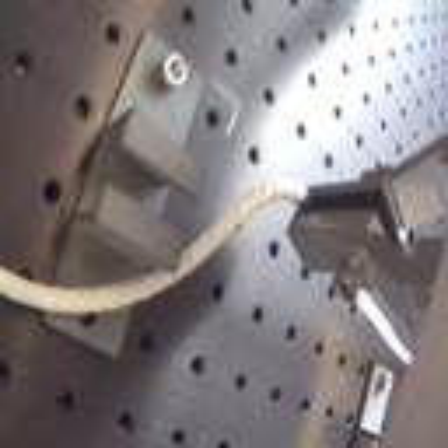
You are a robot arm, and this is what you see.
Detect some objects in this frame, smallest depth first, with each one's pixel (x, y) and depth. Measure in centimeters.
1. beige rope: [15, 288]; 9.1 cm
2. metal bracket: [117, 232]; 9.2 cm
3. silver screw: [176, 71]; 12.6 cm
4. metal bracket: [369, 428]; 20.7 cm

